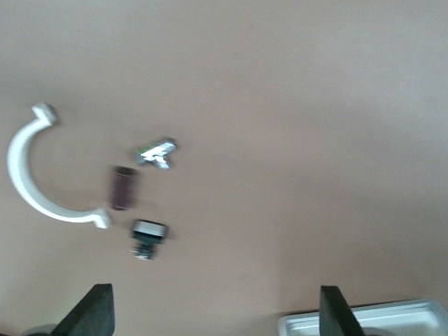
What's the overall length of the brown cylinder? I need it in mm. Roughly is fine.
~64 millimetres

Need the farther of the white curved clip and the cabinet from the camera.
the cabinet

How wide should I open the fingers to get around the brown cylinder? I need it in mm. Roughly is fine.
~35 millimetres

